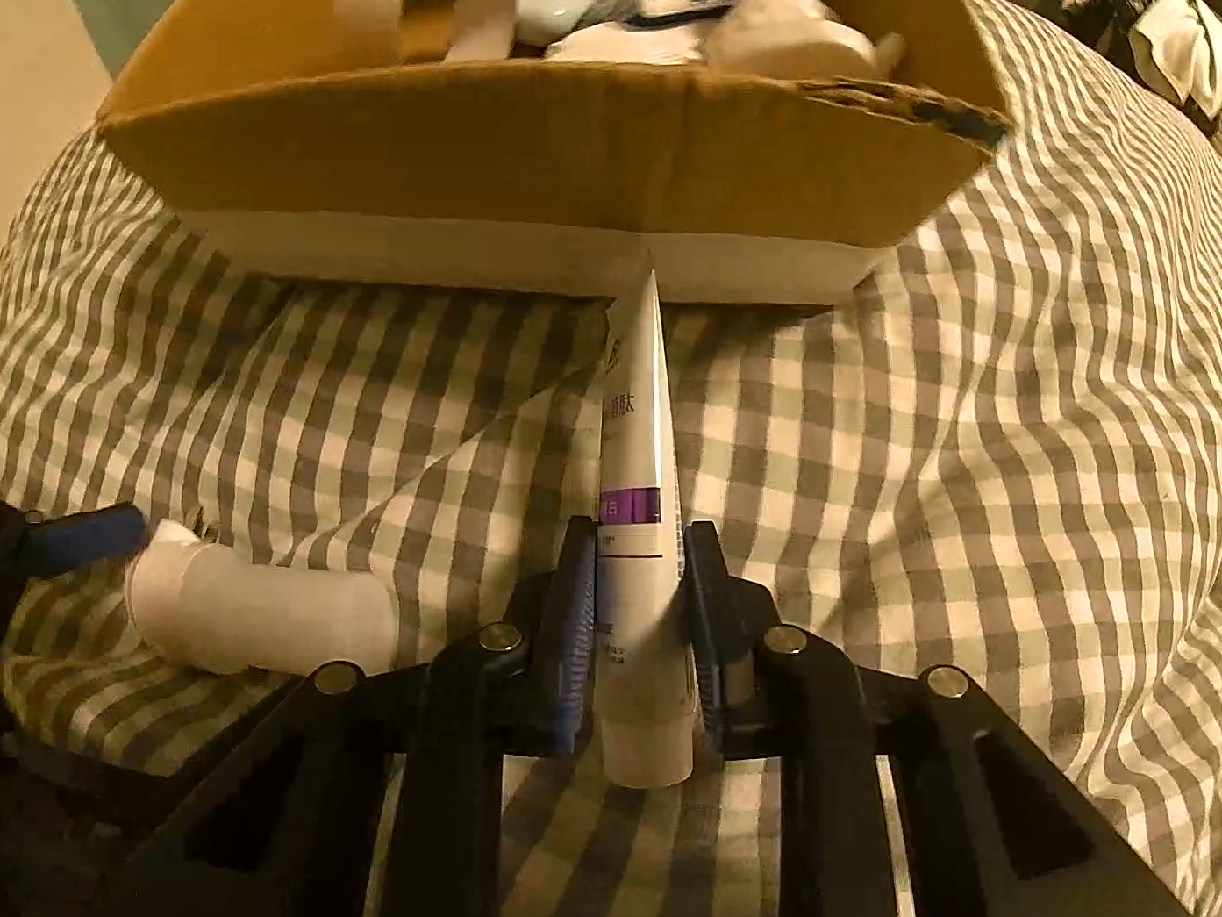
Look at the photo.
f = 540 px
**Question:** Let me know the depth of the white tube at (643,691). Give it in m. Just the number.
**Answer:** 0.09

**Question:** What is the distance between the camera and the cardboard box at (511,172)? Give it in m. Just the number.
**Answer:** 0.09

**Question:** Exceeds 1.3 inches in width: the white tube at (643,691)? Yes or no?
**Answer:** no

